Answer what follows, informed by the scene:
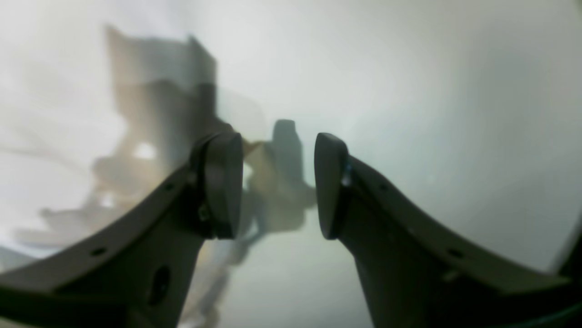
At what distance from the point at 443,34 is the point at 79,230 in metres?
0.240

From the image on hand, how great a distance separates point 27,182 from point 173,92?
8.4cm

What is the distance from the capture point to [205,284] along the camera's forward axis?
179mm

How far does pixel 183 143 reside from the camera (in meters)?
0.133

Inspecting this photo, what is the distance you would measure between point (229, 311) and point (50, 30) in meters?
0.203

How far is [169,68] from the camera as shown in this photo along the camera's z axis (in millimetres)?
117

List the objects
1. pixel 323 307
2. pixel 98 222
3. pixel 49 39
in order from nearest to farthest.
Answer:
pixel 49 39 → pixel 98 222 → pixel 323 307

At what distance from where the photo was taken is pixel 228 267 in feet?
0.585

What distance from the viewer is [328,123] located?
153mm

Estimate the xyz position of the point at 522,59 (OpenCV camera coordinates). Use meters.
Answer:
(0.167, -0.075, 0.177)

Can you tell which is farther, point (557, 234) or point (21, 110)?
point (557, 234)

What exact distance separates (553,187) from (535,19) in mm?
175

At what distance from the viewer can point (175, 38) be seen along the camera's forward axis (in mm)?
113

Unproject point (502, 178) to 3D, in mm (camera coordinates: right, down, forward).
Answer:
(189, 13, 222)

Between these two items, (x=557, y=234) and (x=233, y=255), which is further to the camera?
(x=557, y=234)

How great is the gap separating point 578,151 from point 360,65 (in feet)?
0.843

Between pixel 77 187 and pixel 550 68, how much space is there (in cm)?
32.6

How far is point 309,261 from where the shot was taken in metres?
0.197

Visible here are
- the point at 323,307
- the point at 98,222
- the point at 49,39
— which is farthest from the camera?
the point at 323,307

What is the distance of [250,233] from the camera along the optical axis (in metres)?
0.171

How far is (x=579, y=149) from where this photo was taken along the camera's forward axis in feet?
0.765

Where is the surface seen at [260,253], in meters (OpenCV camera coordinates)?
(-0.023, 0.064, 0.181)

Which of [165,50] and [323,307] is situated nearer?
[165,50]
